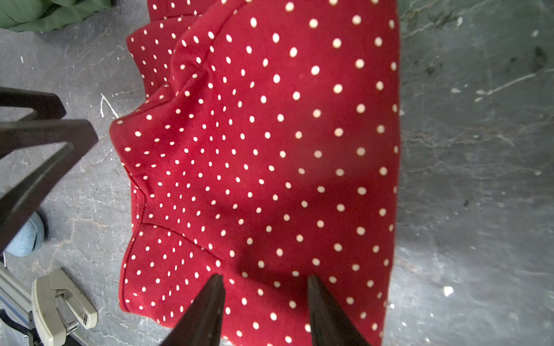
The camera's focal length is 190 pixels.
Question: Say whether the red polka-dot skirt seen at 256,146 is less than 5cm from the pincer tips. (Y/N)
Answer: N

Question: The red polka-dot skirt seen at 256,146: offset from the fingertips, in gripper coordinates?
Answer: left: 0.7cm, up: 5.1cm and forward: 4.4cm

